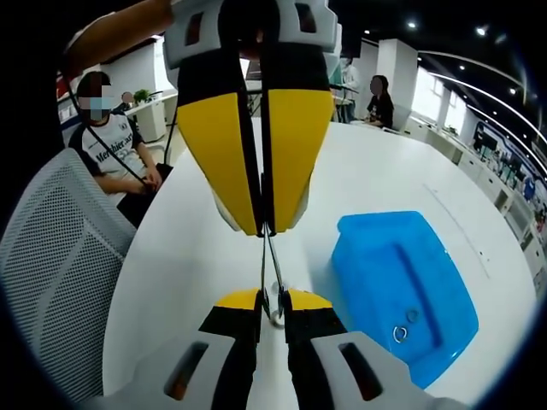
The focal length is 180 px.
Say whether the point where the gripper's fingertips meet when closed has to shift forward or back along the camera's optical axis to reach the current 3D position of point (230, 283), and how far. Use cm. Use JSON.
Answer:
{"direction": "forward", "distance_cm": 3.2}

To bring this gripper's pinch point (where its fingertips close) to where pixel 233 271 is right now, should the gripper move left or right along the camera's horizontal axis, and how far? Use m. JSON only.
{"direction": "left", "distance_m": 0.046}

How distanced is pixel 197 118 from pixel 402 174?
461 mm

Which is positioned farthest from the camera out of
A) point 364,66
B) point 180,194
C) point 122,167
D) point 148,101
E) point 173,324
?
point 364,66

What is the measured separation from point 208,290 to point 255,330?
98mm

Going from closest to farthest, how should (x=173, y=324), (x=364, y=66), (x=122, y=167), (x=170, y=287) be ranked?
1. (x=173, y=324)
2. (x=170, y=287)
3. (x=122, y=167)
4. (x=364, y=66)

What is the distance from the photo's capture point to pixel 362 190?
287 mm

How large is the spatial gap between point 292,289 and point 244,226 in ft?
0.203

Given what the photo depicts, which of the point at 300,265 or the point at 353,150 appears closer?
the point at 300,265

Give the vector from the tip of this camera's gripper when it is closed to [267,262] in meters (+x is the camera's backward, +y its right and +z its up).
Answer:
(-0.054, -0.012, 0.007)

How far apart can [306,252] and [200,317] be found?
12.7 centimetres

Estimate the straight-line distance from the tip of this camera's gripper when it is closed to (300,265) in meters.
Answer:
0.057

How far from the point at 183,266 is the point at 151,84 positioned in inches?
198.74

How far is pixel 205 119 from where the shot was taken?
0.048 m

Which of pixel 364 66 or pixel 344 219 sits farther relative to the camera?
pixel 364 66

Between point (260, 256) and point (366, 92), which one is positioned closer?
point (260, 256)

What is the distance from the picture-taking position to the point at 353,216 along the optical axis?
0.158 metres

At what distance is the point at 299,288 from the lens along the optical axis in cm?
15.8

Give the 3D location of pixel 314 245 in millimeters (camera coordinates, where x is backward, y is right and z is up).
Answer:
(-198, 43, -41)

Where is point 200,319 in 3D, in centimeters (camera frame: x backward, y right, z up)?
(-12.6, -6.6, -9.7)

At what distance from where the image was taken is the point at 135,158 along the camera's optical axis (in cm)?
63.9

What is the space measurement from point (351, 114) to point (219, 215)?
8.578ft

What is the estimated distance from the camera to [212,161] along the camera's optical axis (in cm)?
5.2

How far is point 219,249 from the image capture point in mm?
186

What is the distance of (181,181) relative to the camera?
28.4 centimetres

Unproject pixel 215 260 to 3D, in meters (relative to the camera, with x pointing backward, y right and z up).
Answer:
(-0.176, -0.062, -0.053)

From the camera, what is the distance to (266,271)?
0.561 feet
